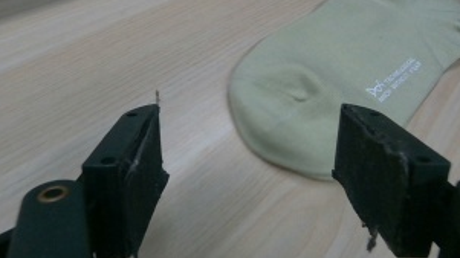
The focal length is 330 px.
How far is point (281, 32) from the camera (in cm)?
18.7
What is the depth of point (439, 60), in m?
0.200
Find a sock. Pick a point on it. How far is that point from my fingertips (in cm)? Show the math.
Where the fingertips would meet: at (252, 125), depth ≈ 11.4 cm
Sock: at (366, 54), depth ≈ 19.2 cm
Forward = object depth − fingertip depth = 19.2 − 11.4 = 7.8 cm
Right of the fingertips ≈ 7.2 cm
Down from the fingertips ≈ -3.6 cm
Distance = √(forward² + right² + down²) = √(7.8² + 7.2² + (-3.6)²) = 11.2 cm
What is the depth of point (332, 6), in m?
0.209
